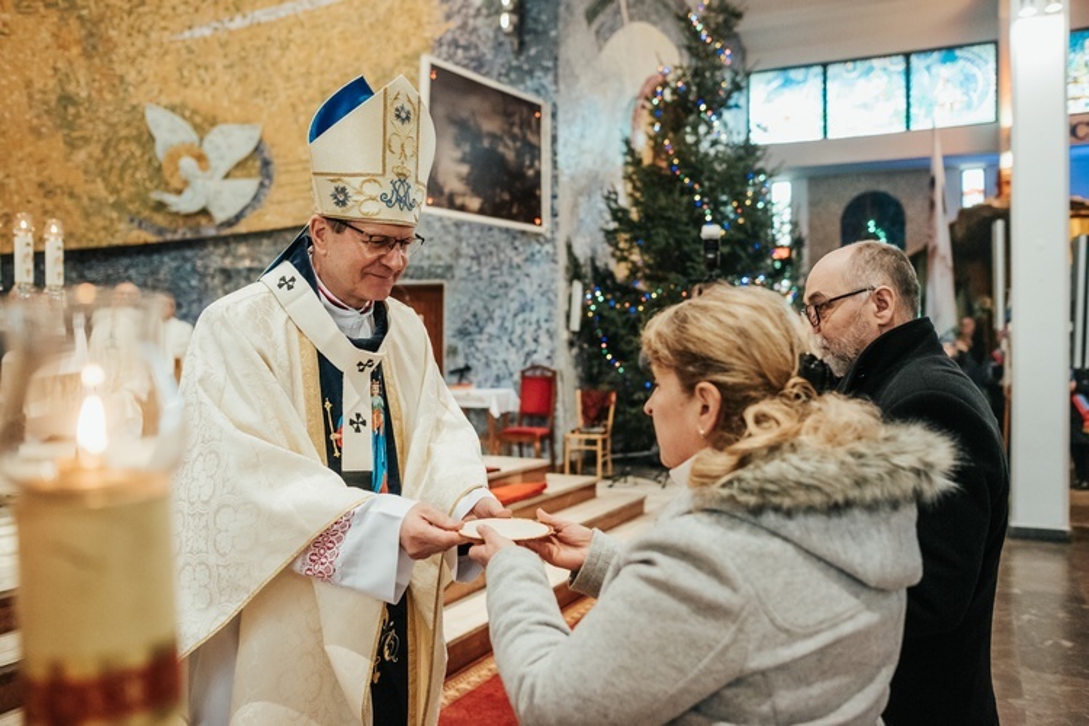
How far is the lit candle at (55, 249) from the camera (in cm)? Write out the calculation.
Endpoints: (53, 218), (55, 289)
Actual span ≈ 28.9 cm
Span in the image = √((55 − 53)² + (289 − 218)²) = 71 px
Focal length ≈ 870 px
Depth = focal length × actual span ÷ span in the image = 870 × 28.9 ÷ 71 = 354.1 cm
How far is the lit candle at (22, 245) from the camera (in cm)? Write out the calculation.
Endpoints: (22, 211), (24, 289)
Actual span ≈ 31.3 cm
Span in the image = √((24 − 22)² + (289 − 211)²) = 78 px
Depth = focal length × actual span ÷ span in the image = 870 × 31.3 ÷ 78 = 349.1 cm
